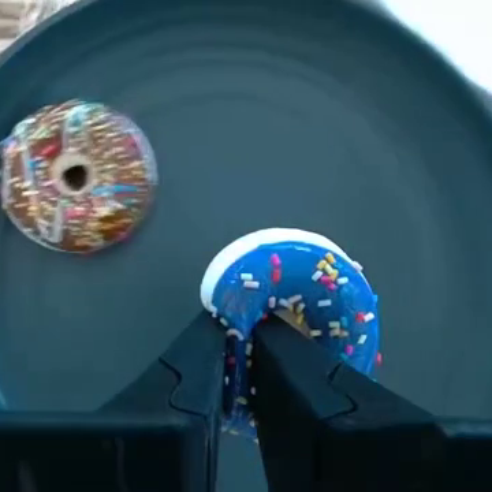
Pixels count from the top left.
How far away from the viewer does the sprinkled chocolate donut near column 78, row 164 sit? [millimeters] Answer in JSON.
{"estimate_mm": 138}

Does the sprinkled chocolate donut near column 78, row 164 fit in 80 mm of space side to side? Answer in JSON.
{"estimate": true}

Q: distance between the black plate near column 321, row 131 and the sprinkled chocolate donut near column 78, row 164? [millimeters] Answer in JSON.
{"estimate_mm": 88}

